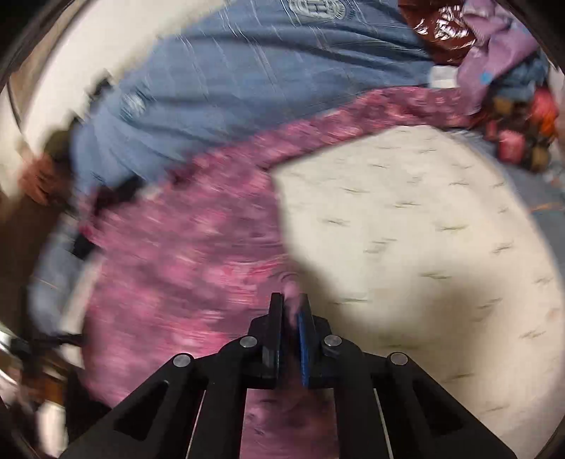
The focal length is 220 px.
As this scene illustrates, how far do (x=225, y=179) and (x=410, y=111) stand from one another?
342mm

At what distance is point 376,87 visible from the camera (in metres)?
0.331

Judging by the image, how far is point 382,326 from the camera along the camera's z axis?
13.2 centimetres

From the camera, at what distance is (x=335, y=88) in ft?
1.148

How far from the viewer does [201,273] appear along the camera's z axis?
0.204m

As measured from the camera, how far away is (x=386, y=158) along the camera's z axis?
23.7cm

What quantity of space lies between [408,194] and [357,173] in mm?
69

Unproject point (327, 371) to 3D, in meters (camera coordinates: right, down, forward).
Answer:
(0.015, 0.045, 0.062)

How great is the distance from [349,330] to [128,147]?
0.687 m

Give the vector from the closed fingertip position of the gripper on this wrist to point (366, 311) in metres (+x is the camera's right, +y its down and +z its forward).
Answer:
(0.058, 0.016, 0.014)

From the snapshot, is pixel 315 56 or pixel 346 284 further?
pixel 315 56

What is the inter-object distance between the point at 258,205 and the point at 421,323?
0.694ft

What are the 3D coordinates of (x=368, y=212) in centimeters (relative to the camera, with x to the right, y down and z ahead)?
(8.0, -2.5, 19.5)

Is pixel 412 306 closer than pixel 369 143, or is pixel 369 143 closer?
pixel 412 306

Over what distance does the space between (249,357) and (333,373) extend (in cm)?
2.9

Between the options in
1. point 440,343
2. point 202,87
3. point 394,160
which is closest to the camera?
point 440,343

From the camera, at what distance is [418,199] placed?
179 millimetres

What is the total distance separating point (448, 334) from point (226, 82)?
541 millimetres

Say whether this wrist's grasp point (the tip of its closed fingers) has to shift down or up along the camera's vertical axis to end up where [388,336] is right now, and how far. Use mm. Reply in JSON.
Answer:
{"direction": "down", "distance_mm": 31}

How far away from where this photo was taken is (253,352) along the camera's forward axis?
69 millimetres

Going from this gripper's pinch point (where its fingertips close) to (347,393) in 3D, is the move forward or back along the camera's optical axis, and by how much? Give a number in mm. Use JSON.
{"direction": "back", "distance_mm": 81}

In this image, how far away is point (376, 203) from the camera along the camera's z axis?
0.197 meters

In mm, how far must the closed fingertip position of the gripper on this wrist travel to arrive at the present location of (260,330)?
49

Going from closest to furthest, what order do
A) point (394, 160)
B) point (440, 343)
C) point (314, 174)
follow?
point (440, 343) → point (394, 160) → point (314, 174)

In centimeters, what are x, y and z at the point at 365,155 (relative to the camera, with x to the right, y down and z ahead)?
(10.7, -10.9, 25.9)

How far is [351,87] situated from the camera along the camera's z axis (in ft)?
1.123

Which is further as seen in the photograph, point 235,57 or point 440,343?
point 235,57
